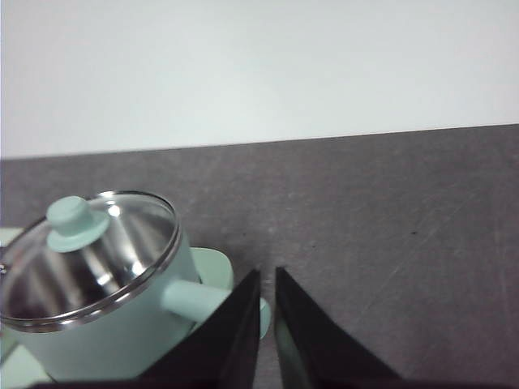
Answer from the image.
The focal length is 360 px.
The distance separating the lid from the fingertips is 215 millimeters.
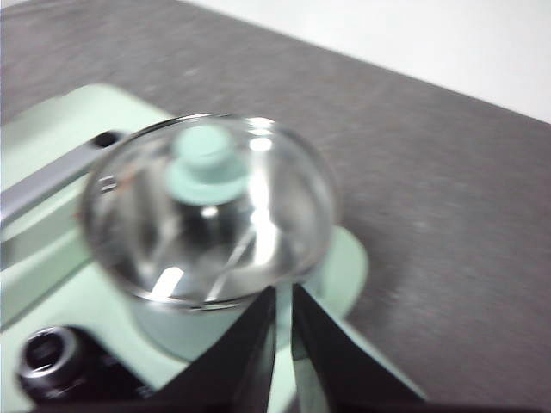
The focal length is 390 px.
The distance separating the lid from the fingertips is 109 millimeters.
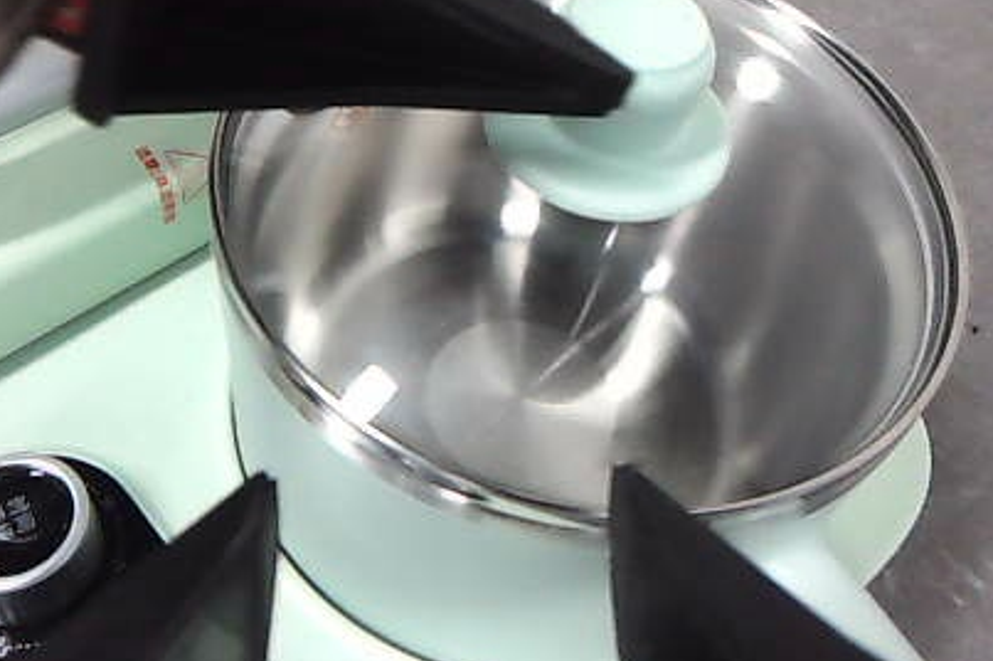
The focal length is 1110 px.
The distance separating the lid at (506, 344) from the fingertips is 189 millimeters.
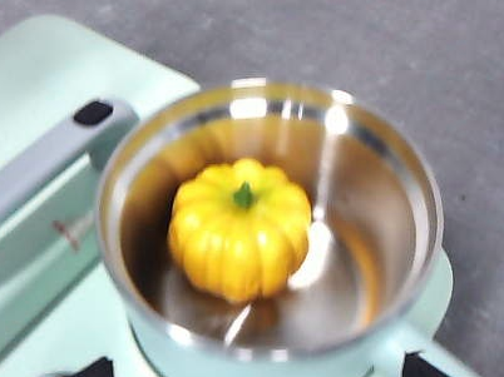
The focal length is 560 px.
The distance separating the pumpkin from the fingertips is 171 millimeters.
